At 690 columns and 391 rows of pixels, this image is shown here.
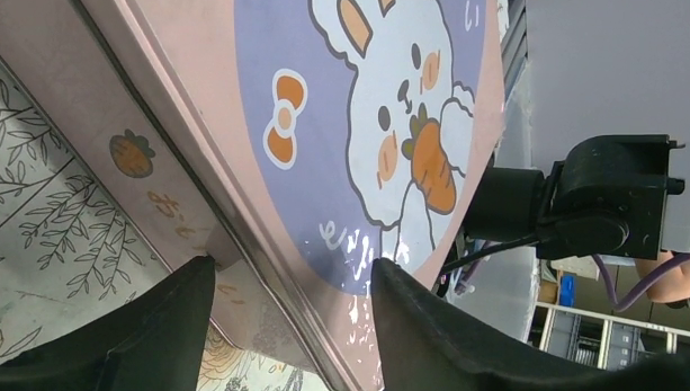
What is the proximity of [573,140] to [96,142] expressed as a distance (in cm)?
71.3

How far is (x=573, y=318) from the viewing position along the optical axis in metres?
4.28

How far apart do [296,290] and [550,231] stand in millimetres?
281

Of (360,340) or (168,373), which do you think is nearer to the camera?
(168,373)

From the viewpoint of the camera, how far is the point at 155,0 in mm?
91

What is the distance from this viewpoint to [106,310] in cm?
14.3

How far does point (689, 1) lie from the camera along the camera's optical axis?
551 mm

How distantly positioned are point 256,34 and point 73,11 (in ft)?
0.13

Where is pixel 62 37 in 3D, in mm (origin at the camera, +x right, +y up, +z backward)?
(-61, 34, -98)

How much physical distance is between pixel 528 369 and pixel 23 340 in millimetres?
125

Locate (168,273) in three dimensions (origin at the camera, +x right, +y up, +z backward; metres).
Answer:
(-0.062, -0.027, -0.164)

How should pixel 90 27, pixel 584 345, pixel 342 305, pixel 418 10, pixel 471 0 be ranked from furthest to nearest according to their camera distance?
pixel 584 345 > pixel 471 0 > pixel 418 10 > pixel 342 305 > pixel 90 27

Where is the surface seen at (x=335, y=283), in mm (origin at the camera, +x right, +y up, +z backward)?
(-3, -27, -149)

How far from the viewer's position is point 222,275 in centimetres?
14.4

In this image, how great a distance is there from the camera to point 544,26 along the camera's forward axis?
0.62 metres

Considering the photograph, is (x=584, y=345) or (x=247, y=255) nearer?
(x=247, y=255)

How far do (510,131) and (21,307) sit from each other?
0.57 m

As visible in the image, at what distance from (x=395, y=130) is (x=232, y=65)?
8.0cm

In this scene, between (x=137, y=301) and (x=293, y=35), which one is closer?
(x=137, y=301)

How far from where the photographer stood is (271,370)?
0.731 ft

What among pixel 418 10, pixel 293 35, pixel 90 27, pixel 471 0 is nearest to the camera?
pixel 90 27

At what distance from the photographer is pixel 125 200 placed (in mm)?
137

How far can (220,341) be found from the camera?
0.19 metres
